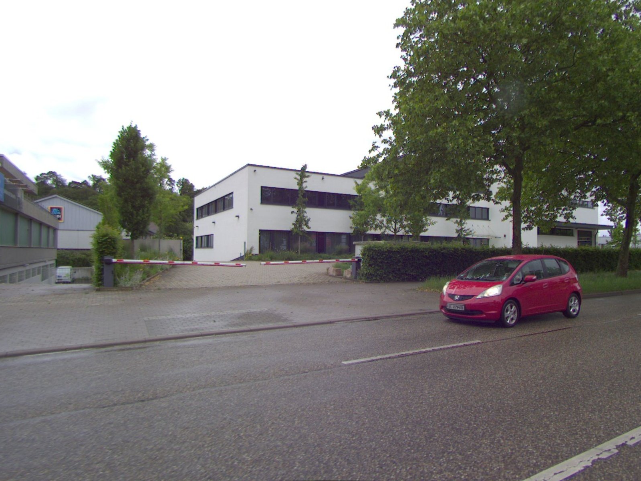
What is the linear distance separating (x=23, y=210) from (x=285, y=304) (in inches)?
1071

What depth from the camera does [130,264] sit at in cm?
1658

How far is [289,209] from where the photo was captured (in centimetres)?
3257

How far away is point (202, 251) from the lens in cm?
4426

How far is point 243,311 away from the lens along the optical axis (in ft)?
32.2

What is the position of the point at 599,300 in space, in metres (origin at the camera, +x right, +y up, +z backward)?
(8.91, -1.83, -12.38)

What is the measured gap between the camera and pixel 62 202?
214ft

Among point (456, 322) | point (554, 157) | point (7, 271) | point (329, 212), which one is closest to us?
point (456, 322)

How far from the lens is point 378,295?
42.2 feet

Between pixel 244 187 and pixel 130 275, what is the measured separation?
58.9 ft

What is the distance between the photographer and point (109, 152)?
17654 millimetres

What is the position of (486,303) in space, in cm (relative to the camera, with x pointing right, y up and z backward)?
(373, -136, -879)

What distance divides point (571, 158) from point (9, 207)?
3561 centimetres

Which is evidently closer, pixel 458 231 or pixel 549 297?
pixel 549 297

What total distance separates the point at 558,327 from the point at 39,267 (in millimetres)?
44084

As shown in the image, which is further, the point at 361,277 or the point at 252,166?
the point at 252,166

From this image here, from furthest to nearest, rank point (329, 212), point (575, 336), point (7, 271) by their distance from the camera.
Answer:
1. point (329, 212)
2. point (7, 271)
3. point (575, 336)

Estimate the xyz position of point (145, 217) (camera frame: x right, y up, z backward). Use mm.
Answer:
(-8134, 1032, -18535)

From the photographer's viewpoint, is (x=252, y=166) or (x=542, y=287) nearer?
(x=542, y=287)

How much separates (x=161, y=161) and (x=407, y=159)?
50.1 feet

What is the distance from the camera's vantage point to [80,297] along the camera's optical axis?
37.4 feet

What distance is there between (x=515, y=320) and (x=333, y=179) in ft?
88.7

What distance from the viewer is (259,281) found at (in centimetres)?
1561
